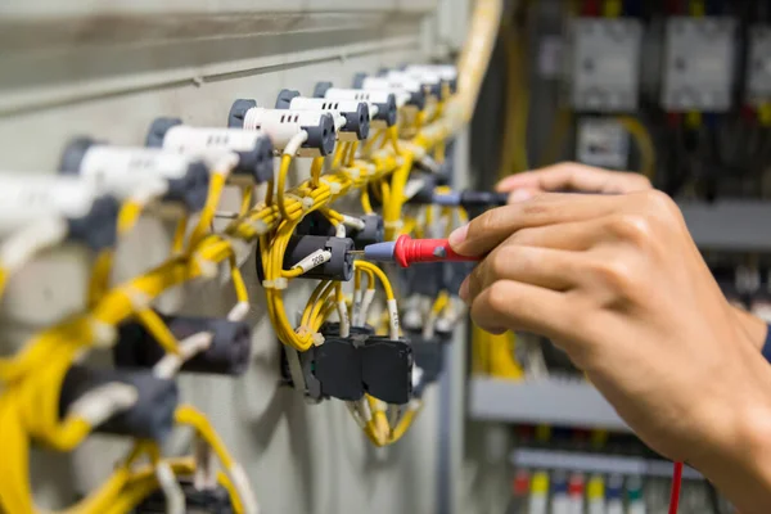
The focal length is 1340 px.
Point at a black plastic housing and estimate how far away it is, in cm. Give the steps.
Location: (181, 328)
Endpoints: (116, 345), (251, 346)
Size in the image = sqrt((251 - 116)**2 + (346 - 345)**2) = 135 px
Real size ~ 5.5 cm
Depth = focal length * real size / size in the image = 1340 * 5.5 / 135 = 54.6 cm
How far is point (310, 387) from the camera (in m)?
0.736
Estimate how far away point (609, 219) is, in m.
0.593
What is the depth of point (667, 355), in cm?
58.5
